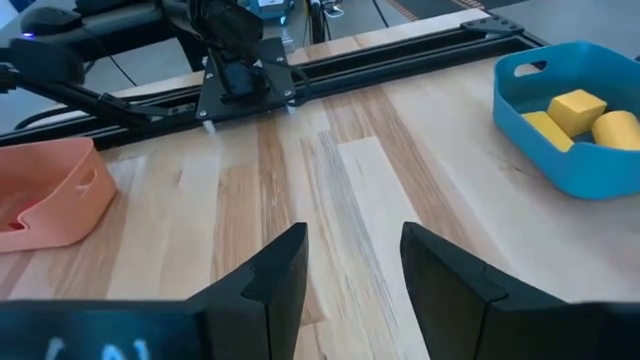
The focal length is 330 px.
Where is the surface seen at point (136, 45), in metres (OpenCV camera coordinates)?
(-0.390, -0.281, 0.664)

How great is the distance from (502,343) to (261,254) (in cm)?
5.2

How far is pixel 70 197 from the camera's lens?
284 mm

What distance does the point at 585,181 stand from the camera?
23.9 cm

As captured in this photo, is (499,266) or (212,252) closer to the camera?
(499,266)

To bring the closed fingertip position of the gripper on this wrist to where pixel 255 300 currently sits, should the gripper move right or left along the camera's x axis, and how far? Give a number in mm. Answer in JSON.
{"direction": "left", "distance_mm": 23}

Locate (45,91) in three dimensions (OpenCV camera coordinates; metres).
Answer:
(-0.303, -0.097, 0.347)

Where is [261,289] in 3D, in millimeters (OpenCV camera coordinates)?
(-12, 21, 61)

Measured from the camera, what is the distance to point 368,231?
26.4 centimetres

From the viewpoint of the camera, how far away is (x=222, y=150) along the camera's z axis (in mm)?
375

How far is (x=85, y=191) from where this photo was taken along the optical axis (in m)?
0.300

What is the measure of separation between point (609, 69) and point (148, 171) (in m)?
0.478

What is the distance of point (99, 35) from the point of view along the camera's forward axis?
62.6 centimetres

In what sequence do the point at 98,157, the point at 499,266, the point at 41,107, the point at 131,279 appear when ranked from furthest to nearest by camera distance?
1. the point at 41,107
2. the point at 98,157
3. the point at 131,279
4. the point at 499,266

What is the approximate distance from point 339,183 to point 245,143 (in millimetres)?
136

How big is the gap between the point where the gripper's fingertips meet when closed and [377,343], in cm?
12.7

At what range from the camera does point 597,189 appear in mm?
239

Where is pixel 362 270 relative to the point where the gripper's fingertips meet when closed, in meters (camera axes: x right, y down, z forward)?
(0.017, 0.048, 0.131)

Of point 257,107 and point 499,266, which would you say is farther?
point 257,107

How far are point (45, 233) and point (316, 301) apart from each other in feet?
0.811

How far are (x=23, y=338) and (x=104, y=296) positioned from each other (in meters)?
0.275

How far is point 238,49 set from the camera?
36.9 centimetres

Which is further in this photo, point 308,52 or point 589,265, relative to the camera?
point 308,52

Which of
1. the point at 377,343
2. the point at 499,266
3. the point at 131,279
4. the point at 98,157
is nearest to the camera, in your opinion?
the point at 377,343

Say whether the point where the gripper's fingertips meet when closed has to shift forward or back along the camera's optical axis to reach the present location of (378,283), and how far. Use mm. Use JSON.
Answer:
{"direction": "forward", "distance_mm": 121}

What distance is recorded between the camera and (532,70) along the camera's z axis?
335mm

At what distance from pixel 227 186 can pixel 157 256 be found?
0.091m
